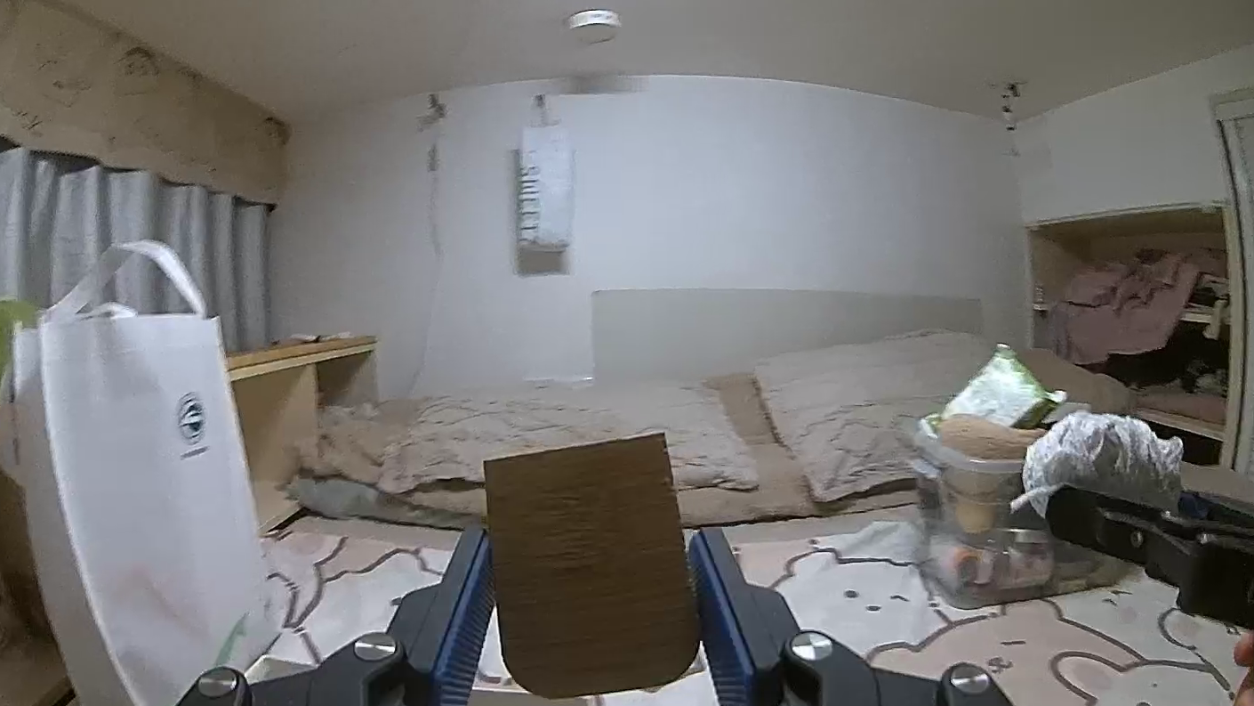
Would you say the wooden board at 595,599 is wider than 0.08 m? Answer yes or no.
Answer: No
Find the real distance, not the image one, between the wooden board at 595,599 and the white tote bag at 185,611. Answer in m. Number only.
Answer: 0.443
